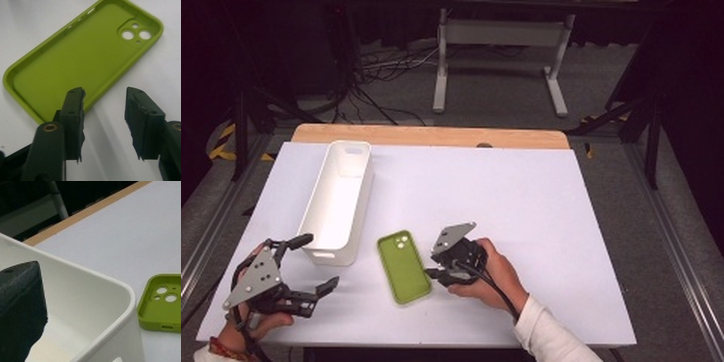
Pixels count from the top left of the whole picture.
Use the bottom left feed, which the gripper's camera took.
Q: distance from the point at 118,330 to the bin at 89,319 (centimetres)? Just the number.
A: 8.1
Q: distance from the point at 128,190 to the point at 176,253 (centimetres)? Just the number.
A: 40.8
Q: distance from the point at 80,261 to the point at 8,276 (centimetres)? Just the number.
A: 31.3
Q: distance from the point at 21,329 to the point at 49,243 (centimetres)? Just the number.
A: 41.1
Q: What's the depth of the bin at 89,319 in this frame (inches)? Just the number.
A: 8.2
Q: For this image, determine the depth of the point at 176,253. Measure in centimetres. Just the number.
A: 33.9
